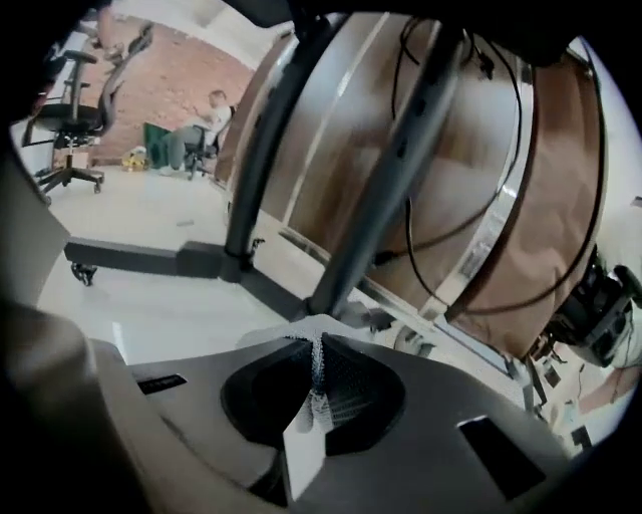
When the surface at (308, 119) and the surface at (197, 172) are compared by camera distance, the farther is the surface at (197, 172).
Of the surface at (313, 151) and the surface at (380, 146), the more distant from the viewpoint is the surface at (313, 151).
The estimated distance from the surface at (197, 172) to the surface at (249, 228) is 234 centimetres.
The distance from the camera to the surface at (249, 228) is 25 centimetres.
The surface at (388, 166) lies at a distance from the surface at (308, 119) of about 35 centimetres.
Looking through the camera, the surface at (388, 166) is about 13 centimetres away.
The range from the camera to the surface at (278, 133) is 19 centimetres.
